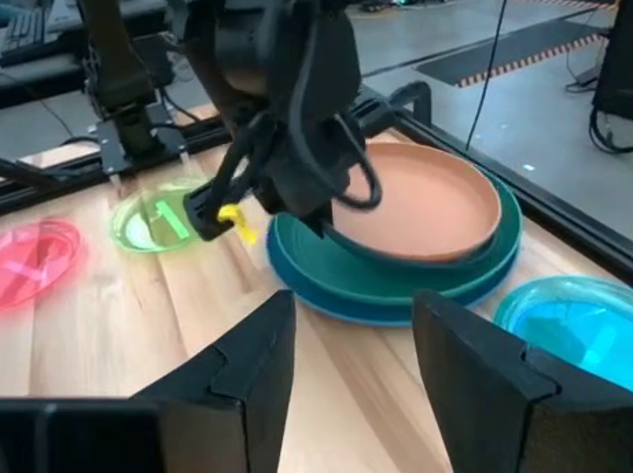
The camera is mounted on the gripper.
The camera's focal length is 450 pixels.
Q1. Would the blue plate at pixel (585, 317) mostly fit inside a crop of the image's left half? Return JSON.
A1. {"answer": "no"}

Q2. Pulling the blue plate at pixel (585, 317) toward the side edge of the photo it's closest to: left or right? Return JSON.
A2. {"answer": "right"}

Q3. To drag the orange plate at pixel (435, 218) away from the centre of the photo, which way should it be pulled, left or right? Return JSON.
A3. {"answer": "right"}

